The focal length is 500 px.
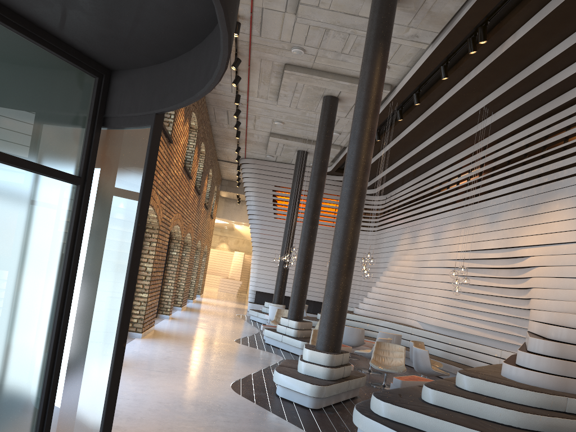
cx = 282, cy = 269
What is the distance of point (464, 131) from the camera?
11304 mm

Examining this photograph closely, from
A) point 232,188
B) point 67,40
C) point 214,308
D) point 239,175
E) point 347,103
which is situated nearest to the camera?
point 67,40

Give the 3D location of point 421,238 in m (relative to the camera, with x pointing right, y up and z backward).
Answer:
(3.89, 0.88, -13.91)

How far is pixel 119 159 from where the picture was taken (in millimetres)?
2932

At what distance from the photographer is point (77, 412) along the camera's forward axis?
2.91 m

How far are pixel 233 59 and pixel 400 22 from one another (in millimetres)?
4103

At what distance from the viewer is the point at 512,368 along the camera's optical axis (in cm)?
583

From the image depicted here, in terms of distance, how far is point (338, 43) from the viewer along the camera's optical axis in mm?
9266

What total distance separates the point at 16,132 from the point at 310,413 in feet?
16.1

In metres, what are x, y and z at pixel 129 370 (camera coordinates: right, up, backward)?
(-2.17, -1.43, -7.04)

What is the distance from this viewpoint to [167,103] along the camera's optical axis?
2.62 m

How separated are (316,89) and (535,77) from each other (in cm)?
472

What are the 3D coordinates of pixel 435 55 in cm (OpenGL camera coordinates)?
(271, 377, -876)

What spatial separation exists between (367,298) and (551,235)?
7.30 metres

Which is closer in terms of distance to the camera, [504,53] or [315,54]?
[504,53]

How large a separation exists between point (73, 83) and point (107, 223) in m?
0.80

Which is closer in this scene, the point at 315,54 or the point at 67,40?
the point at 67,40

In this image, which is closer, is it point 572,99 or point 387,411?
point 387,411

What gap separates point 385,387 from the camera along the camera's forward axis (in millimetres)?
8826

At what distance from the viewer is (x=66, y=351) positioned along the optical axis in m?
3.00

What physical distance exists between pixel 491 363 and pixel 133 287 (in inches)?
372

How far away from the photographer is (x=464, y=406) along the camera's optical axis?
5192 mm

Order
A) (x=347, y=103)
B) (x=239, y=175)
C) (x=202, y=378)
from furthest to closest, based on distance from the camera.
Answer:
(x=239, y=175) → (x=347, y=103) → (x=202, y=378)
